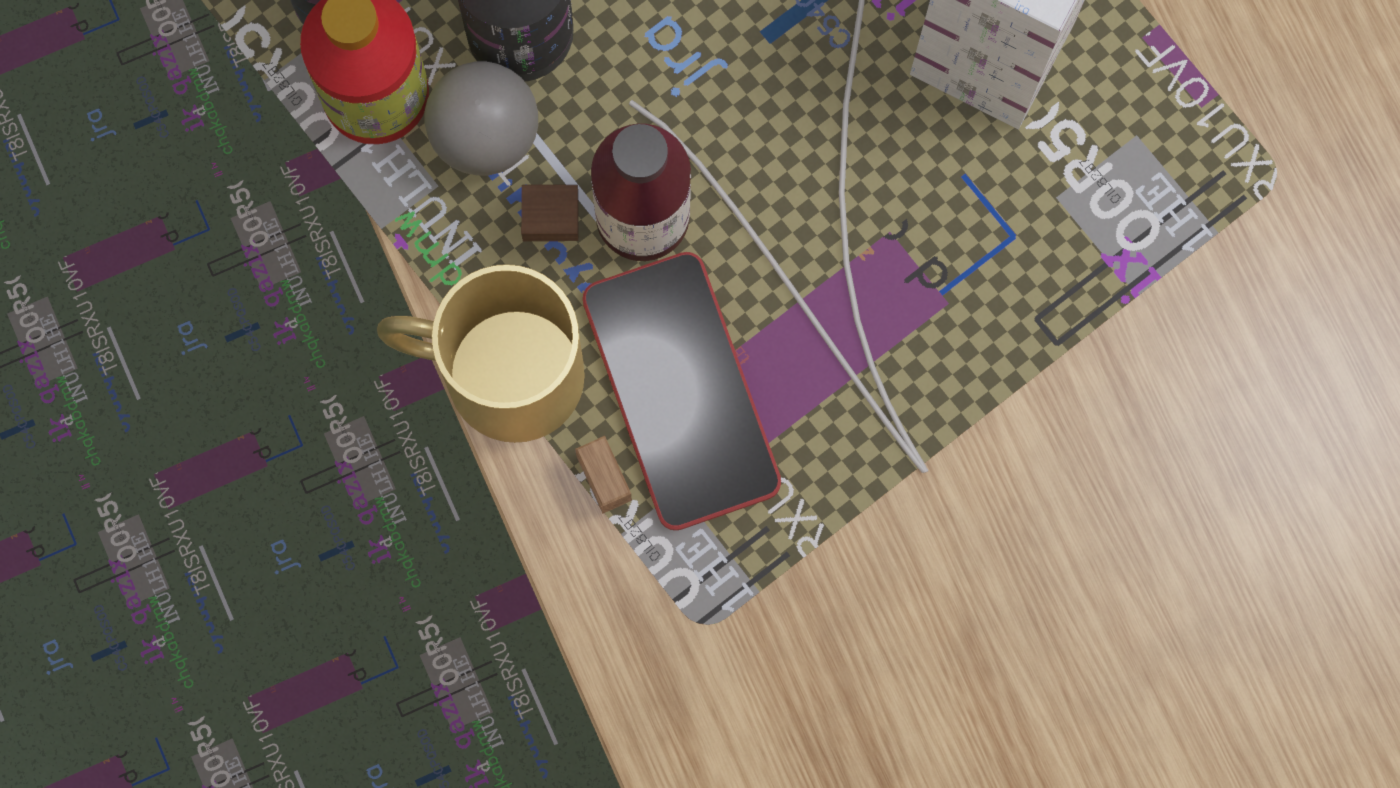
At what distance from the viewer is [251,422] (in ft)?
7.78

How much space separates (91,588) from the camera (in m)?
2.34

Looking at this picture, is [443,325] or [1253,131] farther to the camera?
[1253,131]

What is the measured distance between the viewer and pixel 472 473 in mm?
2364

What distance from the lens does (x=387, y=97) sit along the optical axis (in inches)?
64.97

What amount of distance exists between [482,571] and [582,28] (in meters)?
0.71

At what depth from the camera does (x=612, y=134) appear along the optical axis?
1.63 meters

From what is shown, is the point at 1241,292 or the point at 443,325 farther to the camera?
the point at 1241,292

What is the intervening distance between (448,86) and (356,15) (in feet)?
0.32

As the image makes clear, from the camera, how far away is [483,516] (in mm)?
2357

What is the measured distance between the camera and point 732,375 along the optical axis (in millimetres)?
1700

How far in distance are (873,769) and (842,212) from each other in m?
0.33

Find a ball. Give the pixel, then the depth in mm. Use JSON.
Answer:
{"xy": [481, 118], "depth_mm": 1668}

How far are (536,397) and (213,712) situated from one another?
2.736 ft

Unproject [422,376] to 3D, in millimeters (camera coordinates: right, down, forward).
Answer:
(-227, -14, 2378)

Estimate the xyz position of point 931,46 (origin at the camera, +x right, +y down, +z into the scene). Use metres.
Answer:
(0.134, -0.201, 1.676)

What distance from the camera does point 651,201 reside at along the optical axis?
1611mm
